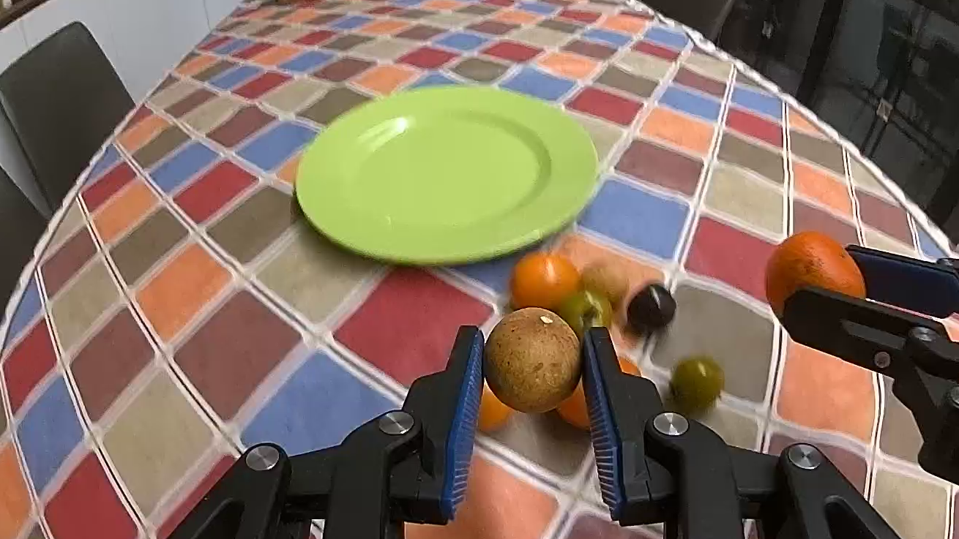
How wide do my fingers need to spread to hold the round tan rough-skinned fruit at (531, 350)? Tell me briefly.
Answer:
Close to 2.4 centimetres.
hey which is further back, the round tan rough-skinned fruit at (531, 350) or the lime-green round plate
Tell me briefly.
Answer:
That's the lime-green round plate.
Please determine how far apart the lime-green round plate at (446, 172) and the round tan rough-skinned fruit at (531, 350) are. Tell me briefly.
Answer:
23.9 centimetres
